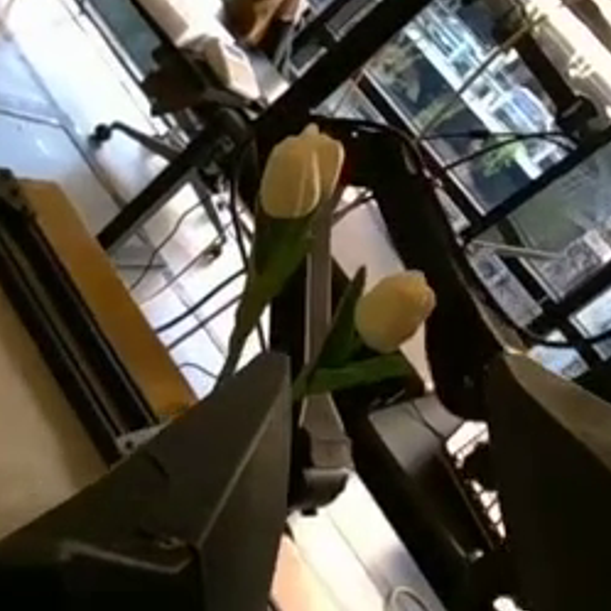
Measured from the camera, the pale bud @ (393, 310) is 39.7 centimetres away.
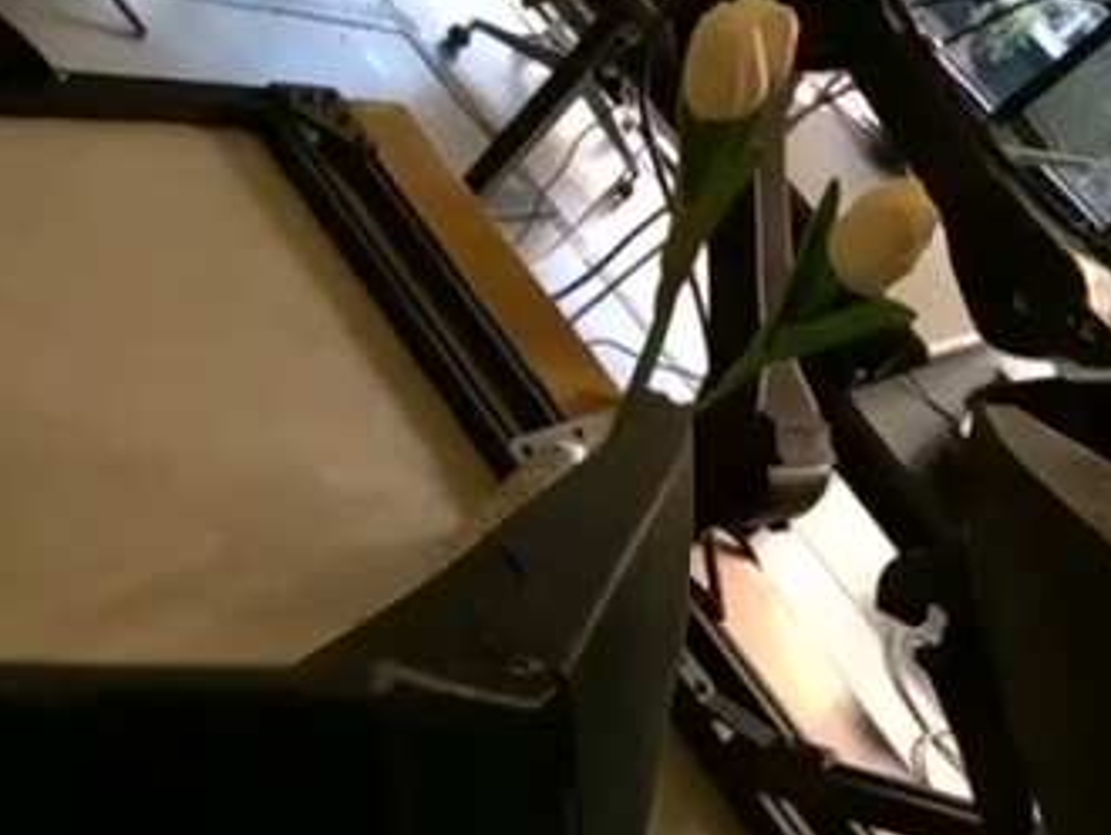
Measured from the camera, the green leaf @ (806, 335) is 42.0 centimetres away.
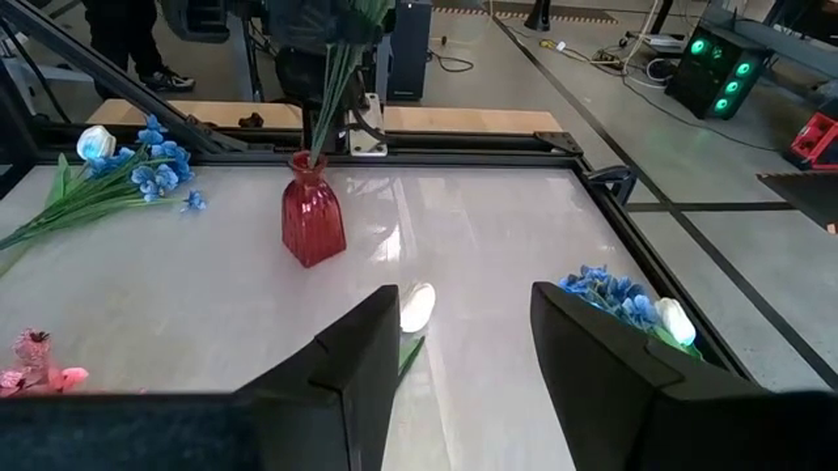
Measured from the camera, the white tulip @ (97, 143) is 50.1 centimetres away.
